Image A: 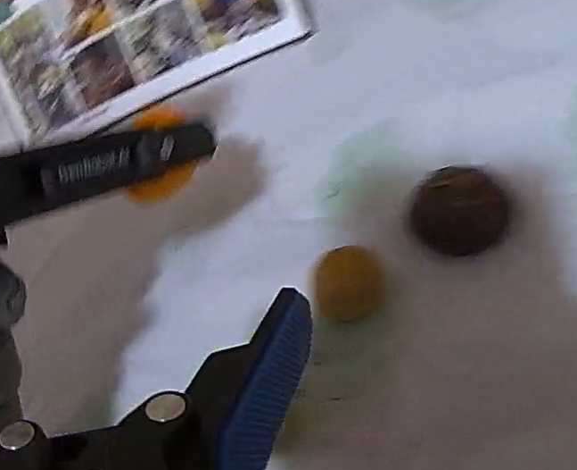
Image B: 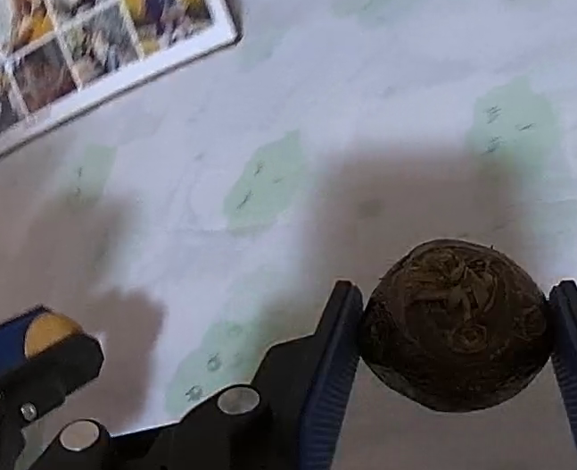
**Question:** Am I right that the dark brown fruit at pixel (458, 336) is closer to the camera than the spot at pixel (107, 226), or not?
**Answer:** yes

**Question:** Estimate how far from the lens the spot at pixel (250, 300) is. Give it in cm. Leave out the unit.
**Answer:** 23.5

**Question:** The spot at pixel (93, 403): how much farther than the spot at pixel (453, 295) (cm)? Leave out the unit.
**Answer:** 12.9

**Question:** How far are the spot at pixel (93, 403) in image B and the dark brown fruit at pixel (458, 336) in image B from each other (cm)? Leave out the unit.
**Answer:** 19.1

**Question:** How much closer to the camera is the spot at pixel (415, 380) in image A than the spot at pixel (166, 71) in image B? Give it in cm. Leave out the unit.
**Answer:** 24.9

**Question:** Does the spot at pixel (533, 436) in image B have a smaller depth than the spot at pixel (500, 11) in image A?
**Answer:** yes

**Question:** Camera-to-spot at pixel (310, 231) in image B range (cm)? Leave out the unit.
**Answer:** 24.6

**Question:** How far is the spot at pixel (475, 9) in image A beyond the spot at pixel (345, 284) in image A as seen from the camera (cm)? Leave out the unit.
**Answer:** 12.7

